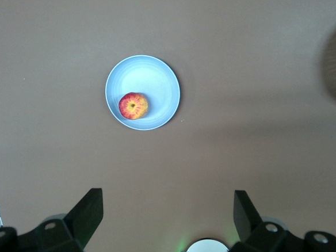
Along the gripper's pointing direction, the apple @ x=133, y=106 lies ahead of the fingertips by 15.9 in.
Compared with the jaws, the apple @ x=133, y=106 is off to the left.
